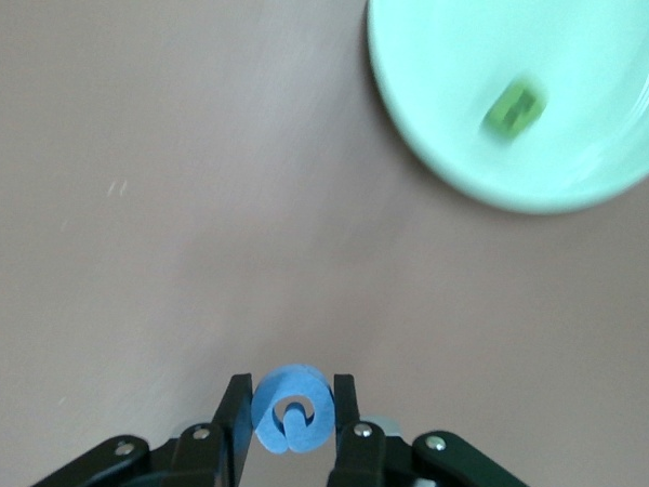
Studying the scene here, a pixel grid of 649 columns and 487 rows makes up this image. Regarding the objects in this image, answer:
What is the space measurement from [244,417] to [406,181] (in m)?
0.163

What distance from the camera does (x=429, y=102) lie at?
0.242 m

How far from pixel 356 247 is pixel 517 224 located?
0.101 meters

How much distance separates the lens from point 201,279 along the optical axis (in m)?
0.249

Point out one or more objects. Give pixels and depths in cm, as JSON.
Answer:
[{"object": "chunky blue curl", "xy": [292, 408], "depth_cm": 14.9}]

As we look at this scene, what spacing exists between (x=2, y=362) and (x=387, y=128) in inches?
10.56

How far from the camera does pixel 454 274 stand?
0.259 m

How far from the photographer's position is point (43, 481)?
0.096 meters

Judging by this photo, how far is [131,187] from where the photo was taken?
23.9 centimetres

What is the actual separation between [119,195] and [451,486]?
0.222 meters

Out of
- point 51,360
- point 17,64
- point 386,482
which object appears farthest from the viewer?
point 51,360

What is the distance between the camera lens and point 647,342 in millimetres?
274

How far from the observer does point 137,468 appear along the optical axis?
0.343 ft

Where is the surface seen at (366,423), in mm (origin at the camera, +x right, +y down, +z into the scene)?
(12, 51, 118)

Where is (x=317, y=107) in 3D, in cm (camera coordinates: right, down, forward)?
(-0.4, -7.8, 24.2)

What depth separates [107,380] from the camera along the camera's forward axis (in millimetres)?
252

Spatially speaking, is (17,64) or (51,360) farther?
(51,360)

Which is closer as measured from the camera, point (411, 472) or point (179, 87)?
point (411, 472)
